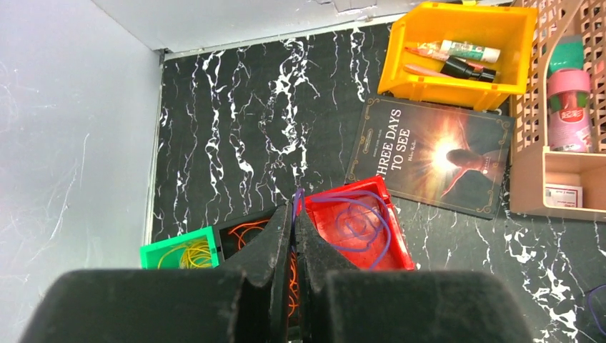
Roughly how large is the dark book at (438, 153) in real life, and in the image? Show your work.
Actual size ≈ 20.8 cm
Edges: (356, 137), (505, 167)
Size in pixels = √((505 - 356)² + (167 - 137)²) = 152 px
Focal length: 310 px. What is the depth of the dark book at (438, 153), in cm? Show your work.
Distance = focal length × actual size / size in pixels = 310 × 20.8 / 152 = 42.4 cm
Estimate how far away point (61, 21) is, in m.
0.442
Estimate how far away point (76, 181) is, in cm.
45.3
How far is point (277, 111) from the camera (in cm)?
53.1
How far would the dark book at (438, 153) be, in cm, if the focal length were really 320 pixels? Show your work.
Distance = focal length × actual size / size in pixels = 320 × 20.8 / 152 = 43.8 cm
